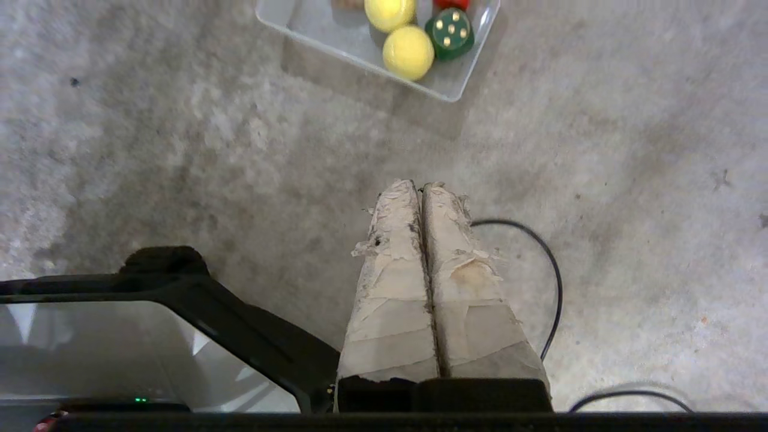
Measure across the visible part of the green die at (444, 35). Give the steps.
Real span ≈ 5.0 cm
Edges: (431, 41), (470, 25)
Span in the image = sqrt((470 - 431)^2 + (41 - 25)^2) = 42 px
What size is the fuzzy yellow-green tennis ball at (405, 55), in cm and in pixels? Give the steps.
Real span ≈ 6.0 cm
Edges: (394, 73), (423, 30)
Span in the image = sqrt((423 - 394)^2 + (73 - 30)^2) = 52 px
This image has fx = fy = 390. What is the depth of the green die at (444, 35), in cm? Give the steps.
Depth = focal length * real span / span in the image = 390 * 5.0 / 42 = 46.4 cm
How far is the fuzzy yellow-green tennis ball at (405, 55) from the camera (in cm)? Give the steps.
Depth = focal length * real span / span in the image = 390 * 6.0 / 52 = 45.0 cm
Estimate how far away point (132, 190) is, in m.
0.565
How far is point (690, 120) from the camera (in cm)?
51.4
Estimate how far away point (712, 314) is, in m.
0.552
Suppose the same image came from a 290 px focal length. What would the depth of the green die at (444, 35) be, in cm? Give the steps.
Depth = focal length * real span / span in the image = 290 * 5.0 / 42 = 34.5 cm
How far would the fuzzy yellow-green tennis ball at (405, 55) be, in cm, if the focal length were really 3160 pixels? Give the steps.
Depth = focal length * real span / span in the image = 3160 * 6.0 / 52 = 364.6 cm
